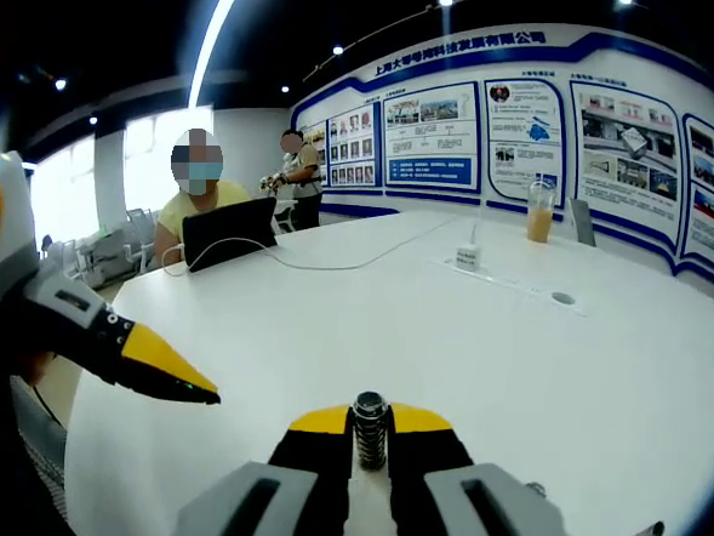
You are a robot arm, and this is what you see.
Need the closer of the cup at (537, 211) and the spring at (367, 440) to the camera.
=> The spring.
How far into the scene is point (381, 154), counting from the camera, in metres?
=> Around 2.78 metres.
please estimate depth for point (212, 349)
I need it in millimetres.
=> Maybe 222 millimetres.
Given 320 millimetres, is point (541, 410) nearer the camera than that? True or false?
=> True.
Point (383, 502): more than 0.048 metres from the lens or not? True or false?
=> True.
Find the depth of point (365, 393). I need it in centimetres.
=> It's about 10 centimetres away.
